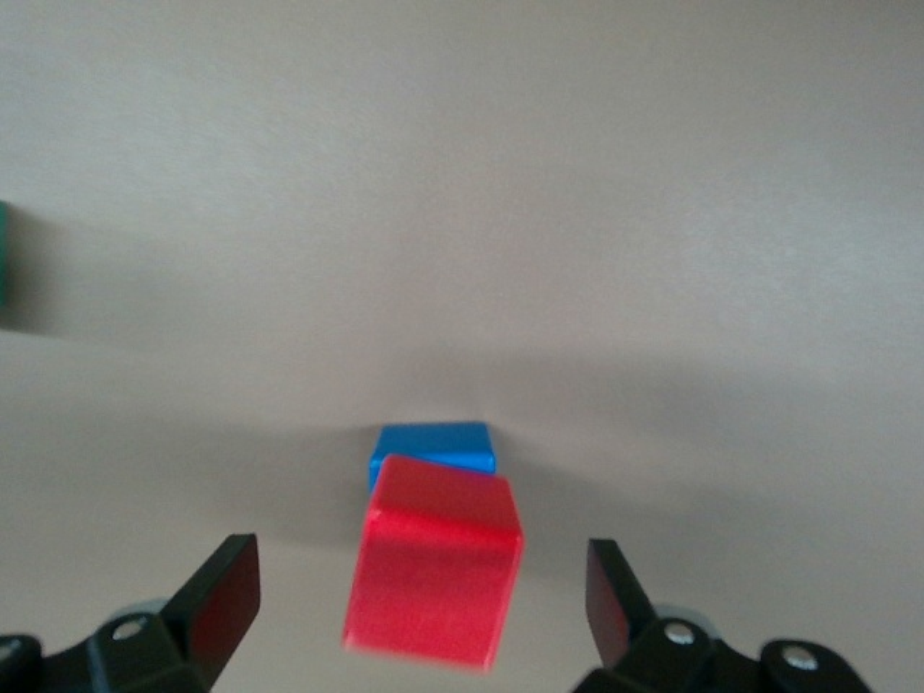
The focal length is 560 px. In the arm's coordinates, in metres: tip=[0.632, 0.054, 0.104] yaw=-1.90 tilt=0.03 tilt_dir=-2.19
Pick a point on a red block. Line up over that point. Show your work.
Red block: pixel (435, 579)
Where the gripper would land: (429, 542)
Error right in the picture ≈ 0.001 m
Error up in the picture ≈ -0.012 m
Picture right, in the arm's axes = (cos(yaw), sin(yaw)) = (cos(-1.90), sin(-1.90)) = (-0.323, -0.946)
Picture up, in the arm's axes = (-sin(yaw), cos(yaw)) = (0.946, -0.323)
Move = error right × picture right + error up × picture up = 0.001 × (-0.323, -0.946) + (-0.012) × (0.946, -0.323) = (-0.012, 0.003) m
New position = tip + move = (0.632, 0.054) + (-0.012, 0.003) = (0.620, 0.057) m
Length of the move = √((-0.012)² + 0.003²) = 0.012 m
Already lined up (within 0.02 m)? 0.012 < 0.02, so yes
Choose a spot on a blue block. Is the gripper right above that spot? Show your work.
Blue block: pixel (435, 449)
Where the gripper would land: (429, 542)
Error right in the picture ≈ 0.001 m
Error up in the picture ≈ 0.011 m
Picture right, in the arm's axes = (cos(yaw), sin(yaw)) = (cos(-1.90), sin(-1.90)) = (-0.323, -0.946)
Picture up, in the arm's axes = (-sin(yaw), cos(yaw)) = (0.946, -0.323)
Move = error right × picture right + error up × picture up = 0.001 × (-0.323, -0.946) + 0.011 × (0.946, -0.323) = (0.010, -0.004) m
New position = tip + move = (0.632, 0.054) + (0.010, -0.004) = (0.642, 0.050) m
Length of the move = √(0.010² + (-0.004)²) = 0.011 m
Lined up (within 0.02 m)? 0.011 < 0.02, so yes
